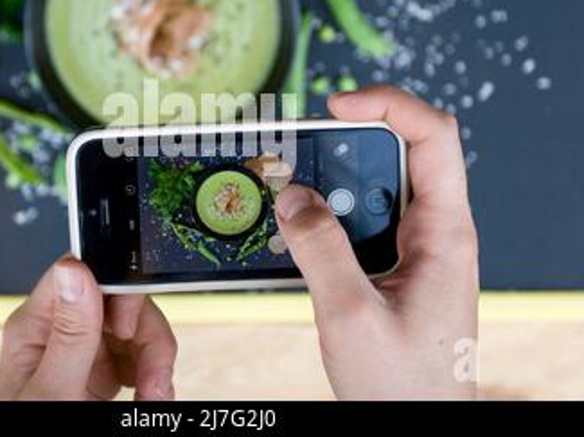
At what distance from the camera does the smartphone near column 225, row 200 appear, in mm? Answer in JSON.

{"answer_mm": 648}

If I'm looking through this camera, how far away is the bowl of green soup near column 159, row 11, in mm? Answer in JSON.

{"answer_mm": 732}

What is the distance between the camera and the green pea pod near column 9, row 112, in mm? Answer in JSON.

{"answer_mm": 752}

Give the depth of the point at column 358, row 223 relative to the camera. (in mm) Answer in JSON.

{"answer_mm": 630}

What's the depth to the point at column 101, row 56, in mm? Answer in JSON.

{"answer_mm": 741}

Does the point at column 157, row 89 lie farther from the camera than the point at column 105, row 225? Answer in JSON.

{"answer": true}

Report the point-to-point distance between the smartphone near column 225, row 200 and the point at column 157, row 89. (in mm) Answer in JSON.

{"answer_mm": 110}

